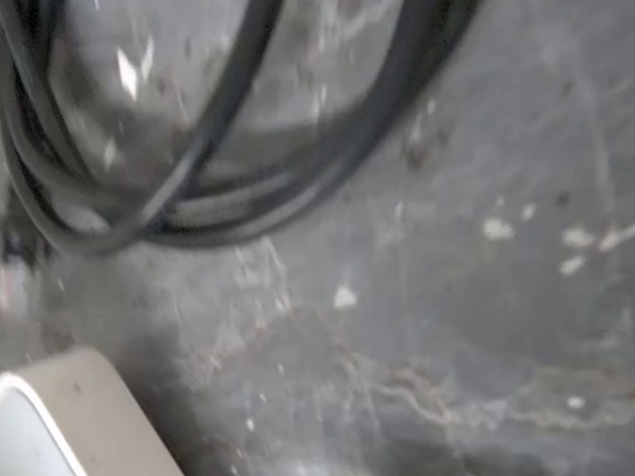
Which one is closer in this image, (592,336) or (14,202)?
(592,336)

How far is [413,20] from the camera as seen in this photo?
92mm

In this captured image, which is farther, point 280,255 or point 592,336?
point 280,255

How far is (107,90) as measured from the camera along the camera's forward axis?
0.139 meters

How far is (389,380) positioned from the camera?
105 millimetres

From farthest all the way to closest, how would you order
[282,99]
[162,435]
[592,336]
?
[162,435]
[282,99]
[592,336]

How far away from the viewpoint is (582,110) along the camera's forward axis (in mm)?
91

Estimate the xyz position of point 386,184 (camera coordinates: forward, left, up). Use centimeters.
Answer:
(10.5, -1.0, 0.7)

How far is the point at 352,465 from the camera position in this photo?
109 millimetres

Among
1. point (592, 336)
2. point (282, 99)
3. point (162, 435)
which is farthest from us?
point (162, 435)

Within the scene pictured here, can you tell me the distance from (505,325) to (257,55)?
0.053 meters

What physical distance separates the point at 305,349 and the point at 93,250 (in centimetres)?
4.6

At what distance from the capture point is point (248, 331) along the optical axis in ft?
0.395

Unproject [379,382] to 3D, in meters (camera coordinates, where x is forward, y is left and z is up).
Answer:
(0.106, -0.010, -0.024)

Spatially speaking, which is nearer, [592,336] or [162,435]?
[592,336]

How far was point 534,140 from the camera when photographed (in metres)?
0.094

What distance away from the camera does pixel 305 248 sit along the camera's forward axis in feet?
0.370

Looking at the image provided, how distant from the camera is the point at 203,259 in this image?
0.414 feet

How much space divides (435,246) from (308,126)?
0.099 feet

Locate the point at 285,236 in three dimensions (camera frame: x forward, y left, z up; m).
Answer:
(0.115, 0.007, 0.000)

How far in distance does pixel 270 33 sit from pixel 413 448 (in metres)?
0.067
